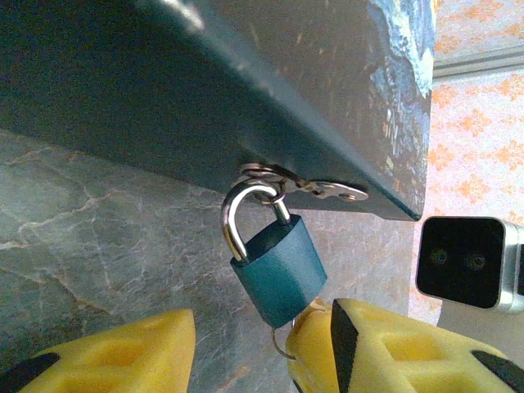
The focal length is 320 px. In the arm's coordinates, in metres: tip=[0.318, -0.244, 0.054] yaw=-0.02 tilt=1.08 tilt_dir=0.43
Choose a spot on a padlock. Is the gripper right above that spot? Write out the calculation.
Padlock: at (278, 266)
Going straight down, the gripper lands at: (261, 316)
Offset right in the image ≈ 0.002 m
Offset up in the image ≈ 0.015 m
Image right, in the arm's axes = (cos(yaw), sin(yaw)) = (cos(-0.02), sin(-0.02)) = (1.000, -0.020)
Image up, in the arm's axes = (-sin(yaw), cos(yaw)) = (0.020, 1.000)
Move = offset right * image right + offset up * image up = 0.002 * (1.000, -0.020) + 0.015 * (0.020, 1.000) = (0.002, 0.015) m
New position = tip + move = (0.318, -0.244) + (0.002, 0.015) = (0.320, -0.229) m
Length of the move = sqrt(0.002^2 + 0.015^2) = 0.015 m
Lined up (within 0.02 m)? 0.015 < 0.02, so yes
